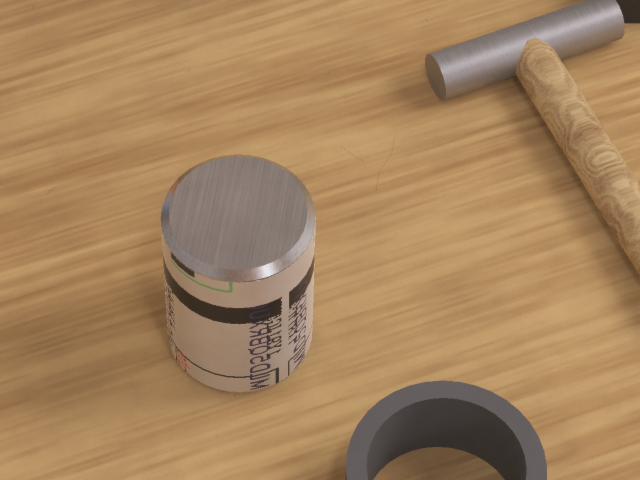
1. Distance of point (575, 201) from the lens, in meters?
1.29
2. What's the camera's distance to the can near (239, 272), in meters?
1.13
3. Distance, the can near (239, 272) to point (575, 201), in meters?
0.24
